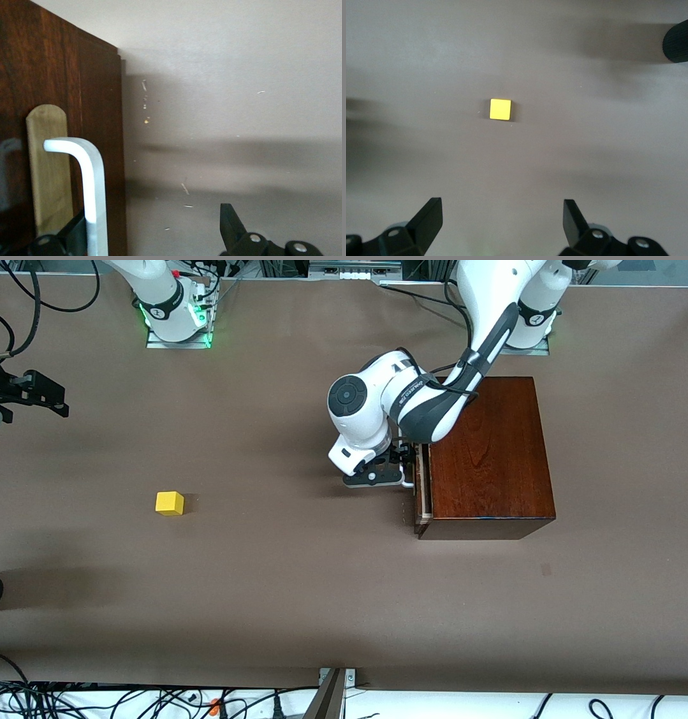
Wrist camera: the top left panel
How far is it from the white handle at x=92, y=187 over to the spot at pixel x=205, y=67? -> About 7.0 in apart.
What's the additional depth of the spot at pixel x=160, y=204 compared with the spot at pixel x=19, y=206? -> The spot at pixel x=160, y=204 is 6.2 in farther back.
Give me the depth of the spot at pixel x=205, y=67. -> Maybe 9.4 in.
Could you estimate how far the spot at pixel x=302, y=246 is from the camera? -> Roughly 3.7 in.
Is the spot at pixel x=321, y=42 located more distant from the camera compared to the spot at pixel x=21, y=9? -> Yep.
